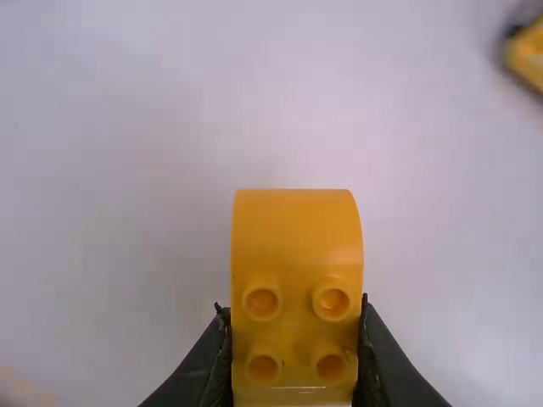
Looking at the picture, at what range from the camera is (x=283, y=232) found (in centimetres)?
8.3

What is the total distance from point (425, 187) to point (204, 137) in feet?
0.389

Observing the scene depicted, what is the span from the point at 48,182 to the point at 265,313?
0.147 meters

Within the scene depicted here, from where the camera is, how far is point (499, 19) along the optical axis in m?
0.170

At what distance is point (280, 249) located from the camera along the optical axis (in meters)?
0.081

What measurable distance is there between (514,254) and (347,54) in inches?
5.59

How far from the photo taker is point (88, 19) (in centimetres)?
15.9

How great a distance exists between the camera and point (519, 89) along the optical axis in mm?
174

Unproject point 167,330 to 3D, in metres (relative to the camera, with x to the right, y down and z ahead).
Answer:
(-0.059, 0.065, 0.175)

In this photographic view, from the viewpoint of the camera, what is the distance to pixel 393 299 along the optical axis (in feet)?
0.590

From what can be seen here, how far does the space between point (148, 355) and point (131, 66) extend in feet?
0.490

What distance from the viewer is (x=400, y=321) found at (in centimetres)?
18.1

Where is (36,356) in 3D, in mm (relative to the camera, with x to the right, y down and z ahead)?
(-127, 78, 172)

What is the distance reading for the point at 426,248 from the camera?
17.8 centimetres

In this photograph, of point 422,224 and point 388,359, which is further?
point 422,224

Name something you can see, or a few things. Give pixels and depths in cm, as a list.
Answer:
- yellow curved block (297, 230): 8.4 cm

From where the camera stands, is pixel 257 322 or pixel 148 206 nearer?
pixel 257 322
